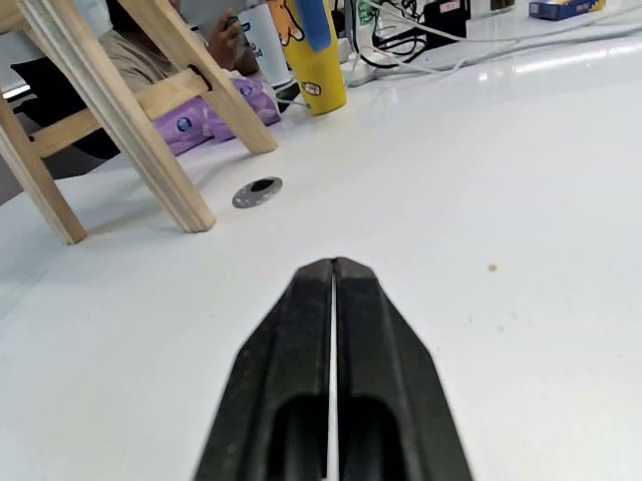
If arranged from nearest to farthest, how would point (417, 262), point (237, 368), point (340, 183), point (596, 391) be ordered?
point (237, 368) → point (596, 391) → point (417, 262) → point (340, 183)

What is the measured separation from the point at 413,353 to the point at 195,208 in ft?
0.911

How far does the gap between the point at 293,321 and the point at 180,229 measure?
29.7cm

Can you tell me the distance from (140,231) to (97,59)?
176 mm

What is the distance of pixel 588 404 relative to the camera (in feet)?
0.363

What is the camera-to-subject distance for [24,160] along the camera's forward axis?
32.6 cm

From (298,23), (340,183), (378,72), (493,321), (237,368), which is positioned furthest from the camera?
(378,72)

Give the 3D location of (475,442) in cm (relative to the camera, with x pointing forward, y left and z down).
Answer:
(11.3, -5.6, 6.9)

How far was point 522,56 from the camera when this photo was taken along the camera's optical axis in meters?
0.420

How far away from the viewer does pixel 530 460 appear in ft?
0.342

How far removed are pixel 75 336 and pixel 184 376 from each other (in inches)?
5.09

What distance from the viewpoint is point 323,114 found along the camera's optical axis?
1.628 ft

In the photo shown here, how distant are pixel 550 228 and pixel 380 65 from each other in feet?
1.611

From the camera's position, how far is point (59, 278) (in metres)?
0.320

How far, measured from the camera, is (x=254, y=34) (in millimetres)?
800

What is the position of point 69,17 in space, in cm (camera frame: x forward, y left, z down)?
(21.4, 18.5, -17.2)

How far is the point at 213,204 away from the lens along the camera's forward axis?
0.348m

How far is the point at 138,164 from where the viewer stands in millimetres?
272

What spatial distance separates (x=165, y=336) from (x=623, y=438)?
23.0cm

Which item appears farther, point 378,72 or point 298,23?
point 378,72

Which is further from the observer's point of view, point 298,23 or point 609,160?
point 298,23

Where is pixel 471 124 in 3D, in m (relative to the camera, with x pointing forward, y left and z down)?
(0.308, -0.148, -0.133)

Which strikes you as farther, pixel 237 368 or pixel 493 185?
pixel 493 185
